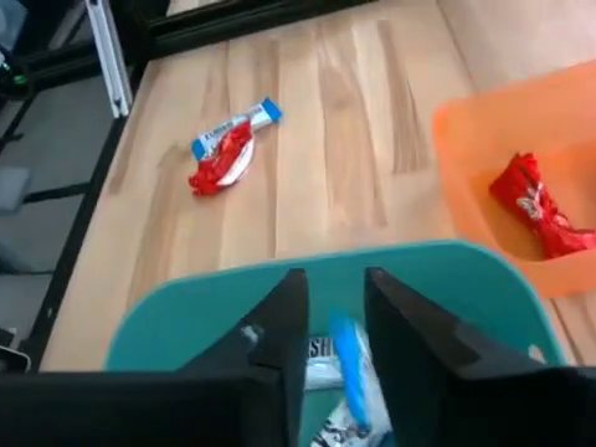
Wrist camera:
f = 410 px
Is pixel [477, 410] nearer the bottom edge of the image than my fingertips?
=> Yes
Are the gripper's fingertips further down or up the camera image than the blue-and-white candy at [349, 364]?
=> Up
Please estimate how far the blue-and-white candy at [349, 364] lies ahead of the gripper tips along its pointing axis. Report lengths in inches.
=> 3.2 inches
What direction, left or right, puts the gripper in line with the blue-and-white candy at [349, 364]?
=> Right
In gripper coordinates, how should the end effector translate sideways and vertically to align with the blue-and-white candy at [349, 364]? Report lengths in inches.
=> Right: 0.5 inches, down: 3.7 inches
